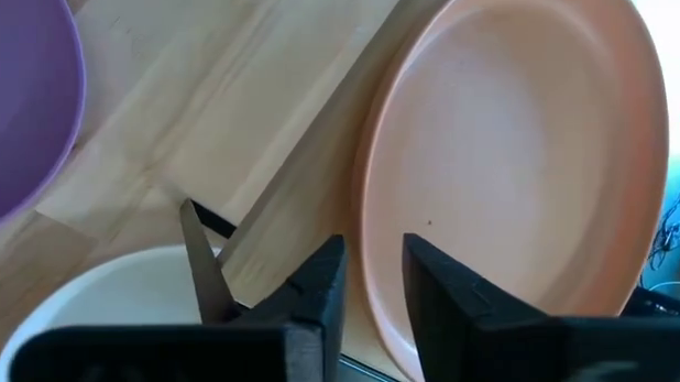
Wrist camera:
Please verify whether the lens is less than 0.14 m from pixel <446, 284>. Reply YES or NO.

YES

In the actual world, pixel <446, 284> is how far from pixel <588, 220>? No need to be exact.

0.17 m

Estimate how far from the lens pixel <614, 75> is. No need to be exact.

0.18 m

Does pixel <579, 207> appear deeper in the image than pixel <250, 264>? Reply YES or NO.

YES

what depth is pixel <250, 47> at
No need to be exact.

0.25 m

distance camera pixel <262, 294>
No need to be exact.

0.12 m

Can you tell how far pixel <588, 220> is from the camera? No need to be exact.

0.19 m

